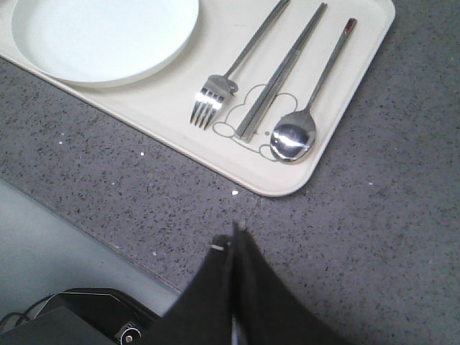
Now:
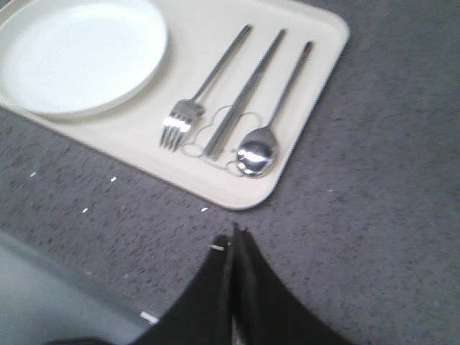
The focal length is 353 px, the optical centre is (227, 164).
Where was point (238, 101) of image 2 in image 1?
[275, 80]
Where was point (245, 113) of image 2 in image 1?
[280, 93]
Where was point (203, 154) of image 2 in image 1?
[236, 135]
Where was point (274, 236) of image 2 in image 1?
[307, 227]
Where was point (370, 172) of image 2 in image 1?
[414, 166]
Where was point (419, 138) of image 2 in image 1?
out of view
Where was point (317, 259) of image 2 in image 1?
[352, 255]
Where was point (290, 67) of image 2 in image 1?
[332, 46]
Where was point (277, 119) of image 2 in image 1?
[315, 103]
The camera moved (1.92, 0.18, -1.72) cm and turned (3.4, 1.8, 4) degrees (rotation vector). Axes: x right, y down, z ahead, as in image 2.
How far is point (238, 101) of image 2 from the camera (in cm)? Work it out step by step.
Same point in image 1: (275, 80)
Lens distortion: small
With the camera's turn undone = (275, 80) rotated by (-3.4, -1.8, -4) degrees = (258, 99)
Disparity in x = 258 - 238 = 20 px
Pixels from centre = 258 - 227 = 31 px
Depth = (focal length * move right - pixels from centre * move ahead) / disparity = (353 * 1.92 - 31 * (-1.72)) / 20 = (677.76 - (-53.32)) / 20 = 731.08 / 20 = 36.6 cm
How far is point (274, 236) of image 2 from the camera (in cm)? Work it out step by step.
Same point in image 1: (307, 227)
Lens distortion: small
With the camera's turn undone = (307, 227) rotated by (-3.4, -1.8, -4) degrees = (301, 243)
Disparity in x = 301 - 274 = 27 px
Pixels from centre = 301 - 227 = 74 px
Depth = (focal length * move right - pixels from centre * move ahead) / disparity = (353 * 1.92 - 74 * (-1.72)) / 27 = (677.76 - (-127.28)) / 27 = 805.04 / 27 = 29.8 cm
